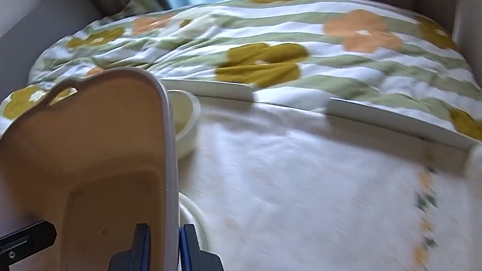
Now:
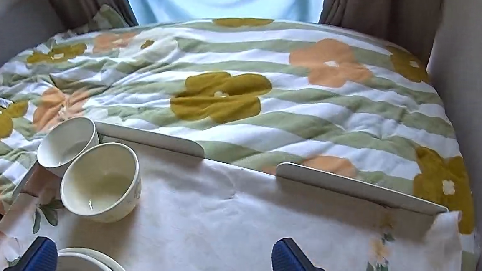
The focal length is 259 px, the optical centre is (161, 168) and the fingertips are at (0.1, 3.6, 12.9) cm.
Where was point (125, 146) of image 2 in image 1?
[180, 91]
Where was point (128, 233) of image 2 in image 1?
[188, 172]
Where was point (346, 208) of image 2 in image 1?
[392, 142]
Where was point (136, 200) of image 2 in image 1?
[194, 143]
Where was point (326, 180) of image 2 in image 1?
[372, 115]
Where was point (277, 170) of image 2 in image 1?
[326, 108]
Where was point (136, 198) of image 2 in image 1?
[194, 141]
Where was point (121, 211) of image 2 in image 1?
[179, 152]
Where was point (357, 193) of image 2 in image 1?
[400, 127]
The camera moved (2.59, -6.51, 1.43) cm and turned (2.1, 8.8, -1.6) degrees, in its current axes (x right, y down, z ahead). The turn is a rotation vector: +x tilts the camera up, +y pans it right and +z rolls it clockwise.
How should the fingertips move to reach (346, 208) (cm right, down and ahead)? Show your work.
Same point in image 1: (392, 142)
Lens distortion: too large to triangulate
Depth by eye ≈ 25.4 cm
Right of the camera ≈ 22.6 cm
Down from the camera ≈ 4.9 cm
From the fingertips = (right, down, depth) - fingertips = (22.6, 4.9, 25.4) - (0.1, 3.6, 12.9) = (22.5, 1.3, 12.5) cm
Between the fingers? no
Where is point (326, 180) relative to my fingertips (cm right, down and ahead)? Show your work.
Same point in image 1: (372, 115)
Lens distortion: too large to triangulate
Depth by eye ≈ 26.6 cm
Right of the camera ≈ 19.9 cm
Down from the camera ≈ 1.5 cm
From the fingertips = (right, down, depth) - fingertips = (19.9, 1.5, 26.6) - (0.1, 3.6, 12.9) = (19.8, -2.1, 13.7) cm
Between the fingers? no
